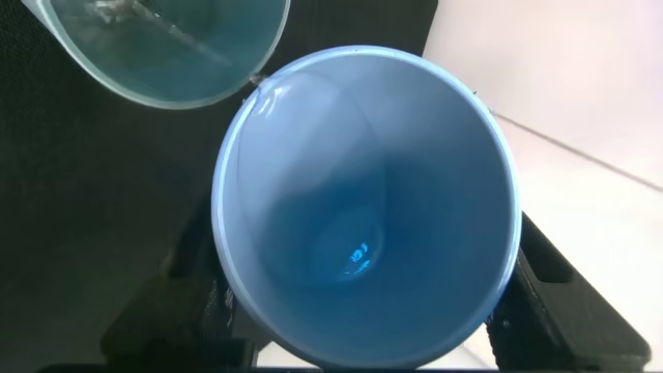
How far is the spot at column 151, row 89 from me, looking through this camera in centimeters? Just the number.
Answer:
11.0
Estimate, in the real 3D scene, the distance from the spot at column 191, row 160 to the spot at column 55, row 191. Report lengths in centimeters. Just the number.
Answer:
8.3
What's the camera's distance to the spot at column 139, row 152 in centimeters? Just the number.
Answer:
21.6
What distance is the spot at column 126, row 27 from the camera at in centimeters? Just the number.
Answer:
14.9
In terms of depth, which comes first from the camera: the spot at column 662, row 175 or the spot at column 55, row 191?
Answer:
spot at column 55, row 191
